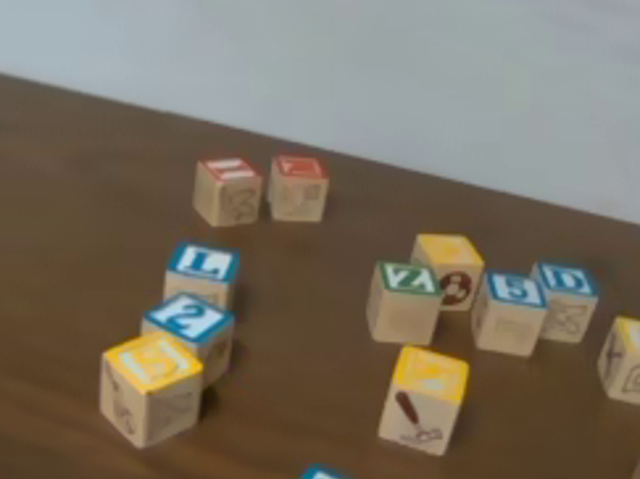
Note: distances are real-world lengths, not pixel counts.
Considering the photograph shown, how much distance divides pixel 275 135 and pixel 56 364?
304 mm

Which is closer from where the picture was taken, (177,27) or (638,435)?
(638,435)

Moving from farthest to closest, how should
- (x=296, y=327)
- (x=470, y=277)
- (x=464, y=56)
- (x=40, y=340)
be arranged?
(x=464, y=56)
(x=470, y=277)
(x=296, y=327)
(x=40, y=340)

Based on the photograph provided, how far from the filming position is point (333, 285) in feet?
1.532

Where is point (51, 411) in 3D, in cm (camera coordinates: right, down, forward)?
(-11.0, 7.1, 34.7)

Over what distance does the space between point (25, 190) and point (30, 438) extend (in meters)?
0.208

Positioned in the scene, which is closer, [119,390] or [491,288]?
[119,390]

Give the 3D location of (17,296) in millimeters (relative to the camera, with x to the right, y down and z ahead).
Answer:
(-146, 27, 412)

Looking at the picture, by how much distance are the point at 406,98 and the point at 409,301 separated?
0.743 ft

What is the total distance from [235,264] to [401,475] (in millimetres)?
128

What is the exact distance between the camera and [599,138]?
59.0cm

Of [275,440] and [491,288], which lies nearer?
[275,440]

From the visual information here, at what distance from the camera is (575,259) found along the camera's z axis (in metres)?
0.546

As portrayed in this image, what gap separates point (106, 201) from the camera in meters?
0.508

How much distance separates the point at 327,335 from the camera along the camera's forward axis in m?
0.426

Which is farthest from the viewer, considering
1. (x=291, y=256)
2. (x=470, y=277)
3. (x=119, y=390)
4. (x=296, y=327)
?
(x=291, y=256)

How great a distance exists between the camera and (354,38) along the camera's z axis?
1.938 ft

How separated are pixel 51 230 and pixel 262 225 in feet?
0.397

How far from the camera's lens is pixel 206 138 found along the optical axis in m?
0.609

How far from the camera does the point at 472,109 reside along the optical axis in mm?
597

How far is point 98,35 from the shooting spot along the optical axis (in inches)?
24.61

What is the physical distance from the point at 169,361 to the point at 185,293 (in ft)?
0.212

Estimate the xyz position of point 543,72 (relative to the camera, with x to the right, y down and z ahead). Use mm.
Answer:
(150, -112, 576)
